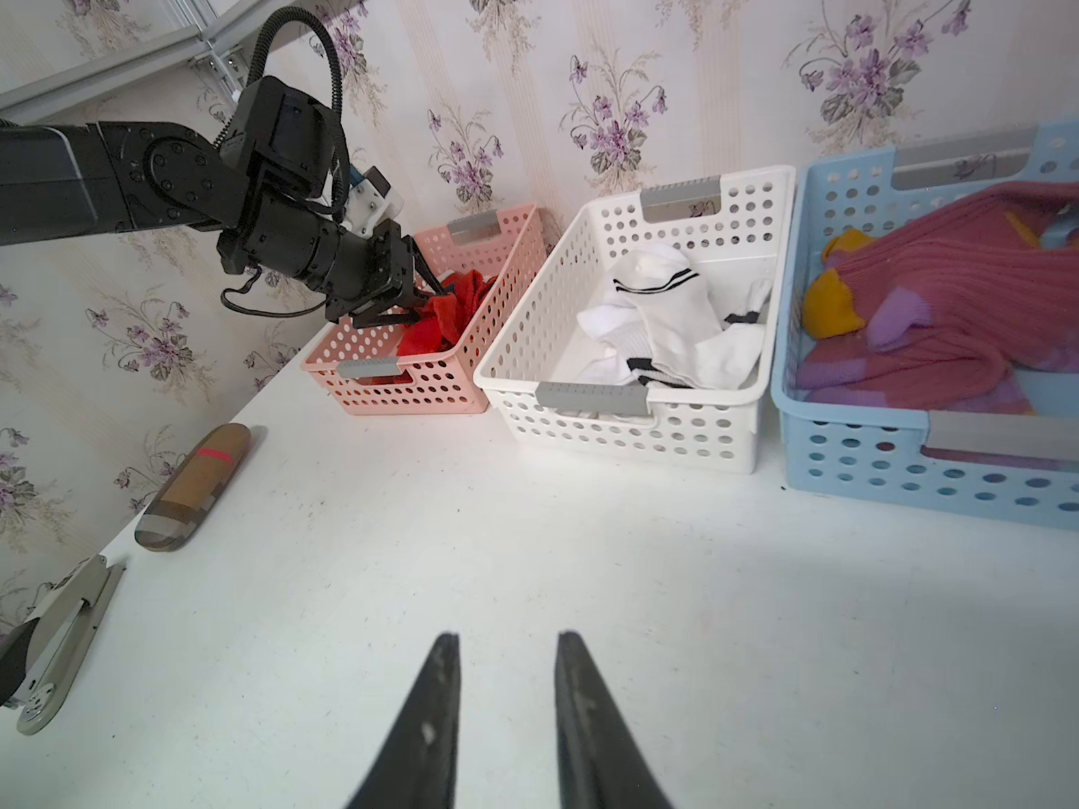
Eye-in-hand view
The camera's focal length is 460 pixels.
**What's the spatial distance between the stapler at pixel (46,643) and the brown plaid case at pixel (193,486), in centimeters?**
Approximately 16.6 centimeters.

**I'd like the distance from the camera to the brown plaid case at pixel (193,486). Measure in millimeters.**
It's roughly 517 millimeters from the lens.

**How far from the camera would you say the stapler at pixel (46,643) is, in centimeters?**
Depth: 41.5 centimeters.

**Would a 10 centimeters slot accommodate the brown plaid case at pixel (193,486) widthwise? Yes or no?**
Yes.

